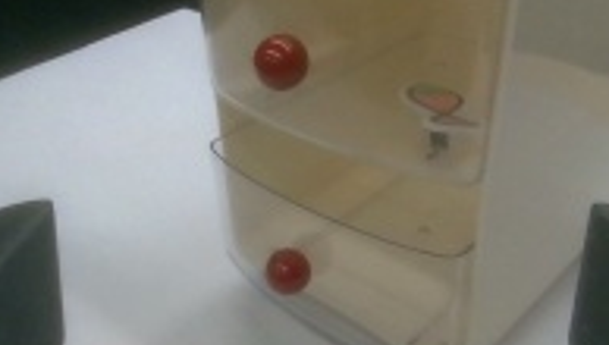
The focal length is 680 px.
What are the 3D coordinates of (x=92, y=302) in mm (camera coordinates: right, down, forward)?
(-103, 64, 325)

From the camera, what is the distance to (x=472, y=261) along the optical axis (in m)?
0.222

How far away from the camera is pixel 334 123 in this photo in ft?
0.725

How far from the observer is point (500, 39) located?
184 mm

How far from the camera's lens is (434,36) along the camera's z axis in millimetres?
190

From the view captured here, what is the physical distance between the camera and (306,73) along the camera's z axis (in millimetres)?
215

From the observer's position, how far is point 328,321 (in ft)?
0.871

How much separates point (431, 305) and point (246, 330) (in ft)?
0.338

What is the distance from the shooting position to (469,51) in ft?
0.617

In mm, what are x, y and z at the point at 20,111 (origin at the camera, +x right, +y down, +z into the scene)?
(-217, -47, 507)

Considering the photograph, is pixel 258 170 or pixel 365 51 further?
pixel 258 170

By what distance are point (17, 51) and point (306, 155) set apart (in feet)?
1.519

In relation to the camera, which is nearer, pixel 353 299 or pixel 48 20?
pixel 353 299

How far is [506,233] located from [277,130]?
86 millimetres

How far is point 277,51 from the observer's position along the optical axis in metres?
0.208

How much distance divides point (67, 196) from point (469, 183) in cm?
27.5

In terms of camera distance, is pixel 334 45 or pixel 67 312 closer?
pixel 334 45
